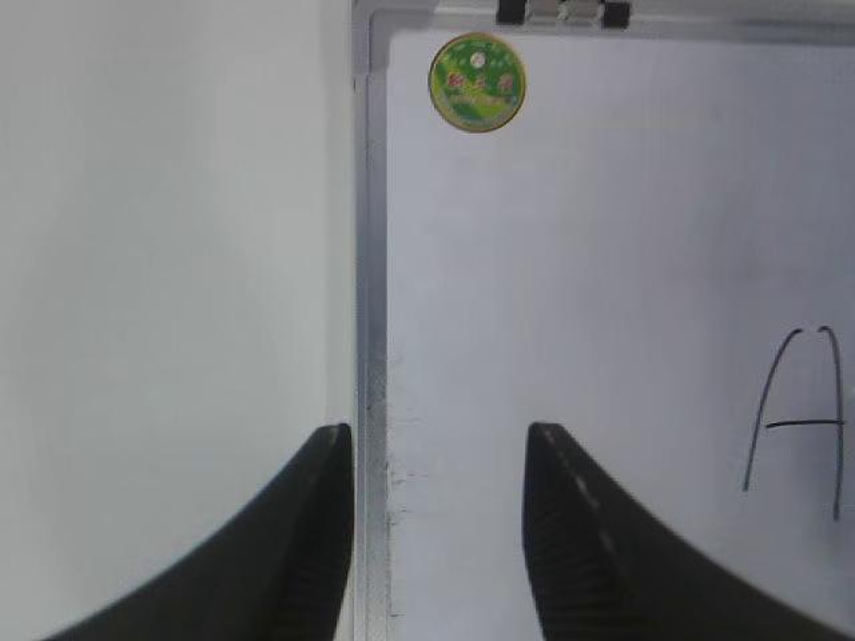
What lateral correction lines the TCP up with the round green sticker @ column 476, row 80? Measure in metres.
About 0.022 metres right.
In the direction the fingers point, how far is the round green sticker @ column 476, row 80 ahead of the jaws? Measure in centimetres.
About 28.7 centimetres along the axis.
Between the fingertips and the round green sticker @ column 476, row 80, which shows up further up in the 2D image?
In the 2D image, the round green sticker @ column 476, row 80 appears further up.
